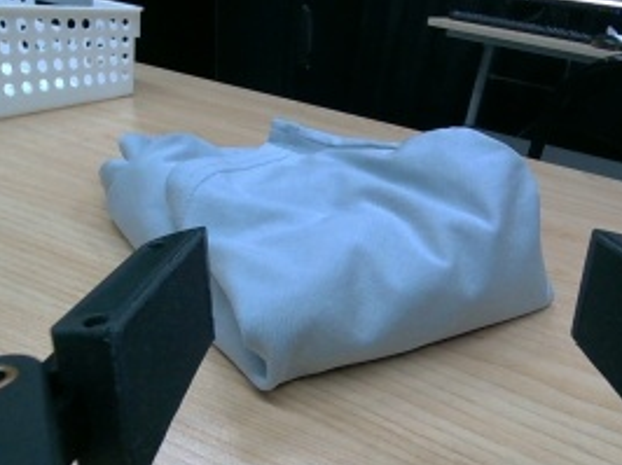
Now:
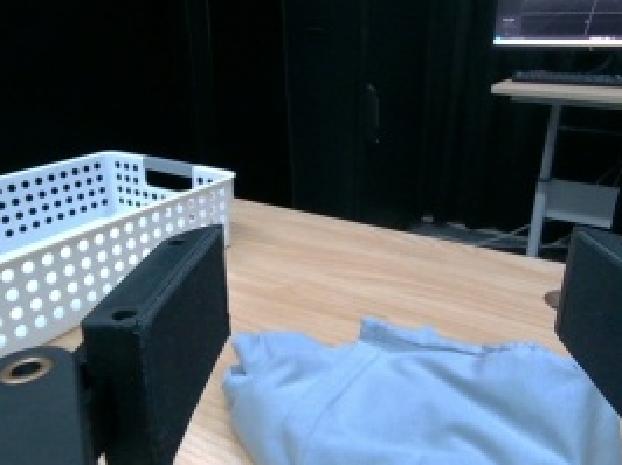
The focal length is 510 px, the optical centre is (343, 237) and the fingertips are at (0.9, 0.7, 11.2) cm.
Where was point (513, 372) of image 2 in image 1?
[435, 146]
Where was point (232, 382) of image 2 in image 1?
[111, 165]
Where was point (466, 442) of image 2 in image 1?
[377, 206]
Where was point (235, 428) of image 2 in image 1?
[112, 218]
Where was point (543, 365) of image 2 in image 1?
[468, 138]
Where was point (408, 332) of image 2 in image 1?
[322, 134]
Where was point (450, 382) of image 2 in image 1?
[364, 165]
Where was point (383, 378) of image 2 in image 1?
[290, 164]
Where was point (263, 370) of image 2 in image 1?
[149, 150]
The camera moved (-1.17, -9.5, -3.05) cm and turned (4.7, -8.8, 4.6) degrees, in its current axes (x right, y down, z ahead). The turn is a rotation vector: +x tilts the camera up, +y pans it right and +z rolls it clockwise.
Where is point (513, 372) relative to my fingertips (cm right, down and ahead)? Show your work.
Same point in image 1: (435, 146)
Lens distortion: small
Without the rotation = (435, 146) rotated by (-4.7, 8.8, -4.6) degrees = (511, 175)
Disparity in y = 175 - 372 = -197 px
Pixels from centre = 175 - 237 = -62 px
Depth = (focal length × move down - pixels from centre × move ahead) / disparity = (510 × (-9.5) - (-62) × (-3.05)) / (-197) = (-4845 - 189.1) / (-197) = -5034.1 / (-197) = 25.6 cm
Right of the camera = (x - centre x) × depth / focal length = (513 - 343) × 25.6 / 510 = 8.5 cm
Down from the camera = (y - centre y) × depth / focal length = (372 - 237) × 25.6 / 510 = 6.8 cm
From the fingertips = (right, down, depth) - fingertips = (8.5, 6.8, 25.6) - (0.9, 0.7, 11.2) = (7.6, 6.1, 14.4) cm
If I closed now, would that point be between the fingertips? no
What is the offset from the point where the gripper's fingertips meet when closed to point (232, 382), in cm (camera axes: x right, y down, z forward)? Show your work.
Same point in image 1: (111, 165)
Lens distortion: small
Without the rotation = (111, 165) rotated by (-4.7, 8.8, -4.6) degrees = (198, 225)
Disparity in y = 225 - 382 = -157 px
Pixels from centre = 225 - 237 = -12 px
Depth = (focal length × move down - pixels from centre × move ahead) / disparity = (510 × (-9.5) - (-12) × (-3.05)) / (-157) = (-4845 - 36.6) / (-157) = -4881.6 / (-157) = 31.1 cm
Right of the camera = (x - centre x) × depth / focal length = (232 - 343) × 31.1 / 510 = -6.8 cm
Down from the camera = (y - centre y) × depth / focal length = (382 - 237) × 31.1 / 510 = 8.8 cm
From the fingertips = (right, down, depth) - fingertips = (-6.8, 8.8, 31.1) - (0.9, 0.7, 11.2) = (-7.7, 8.1, 19.9) cm
If I closed now, would that point be between the fingertips? no
